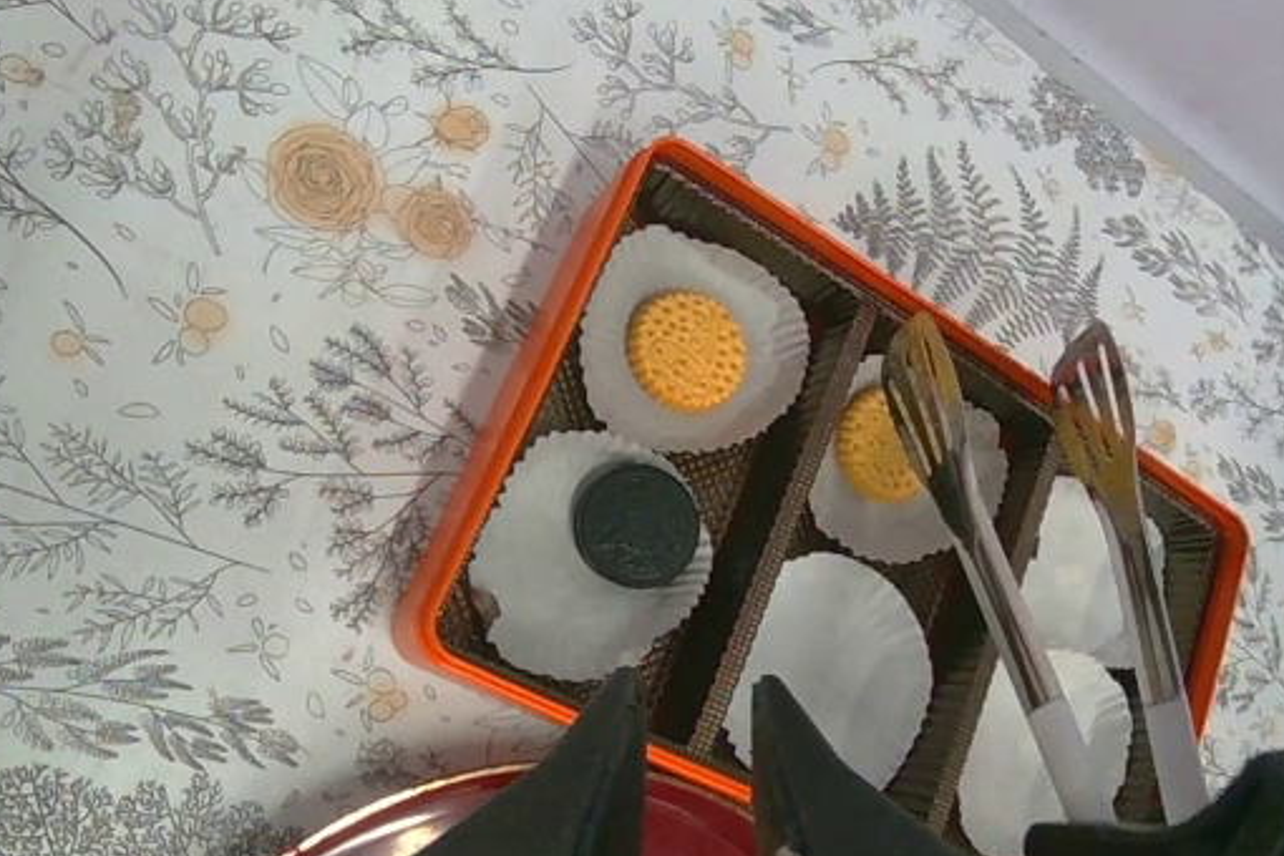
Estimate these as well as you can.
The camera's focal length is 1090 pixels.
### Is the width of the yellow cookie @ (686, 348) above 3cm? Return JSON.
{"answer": true}

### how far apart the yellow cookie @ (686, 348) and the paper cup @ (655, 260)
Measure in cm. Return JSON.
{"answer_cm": 3.6}

